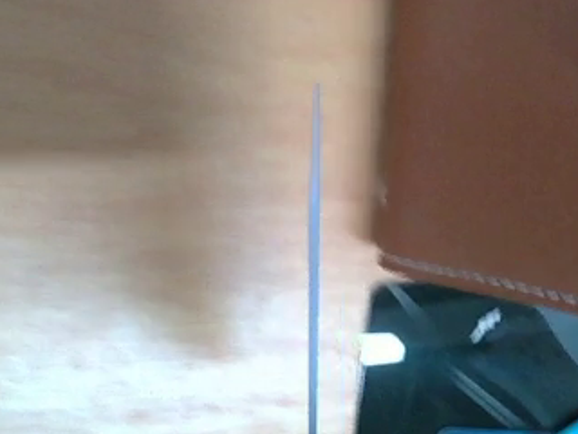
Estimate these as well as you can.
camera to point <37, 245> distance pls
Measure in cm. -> 13.1 centimetres.
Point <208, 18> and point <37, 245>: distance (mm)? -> 52 millimetres.
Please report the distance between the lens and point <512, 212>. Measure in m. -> 0.136 metres.
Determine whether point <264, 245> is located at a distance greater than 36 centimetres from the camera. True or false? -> False.
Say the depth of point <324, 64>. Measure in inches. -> 5.6 inches.
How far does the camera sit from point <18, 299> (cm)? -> 13.3 centimetres.
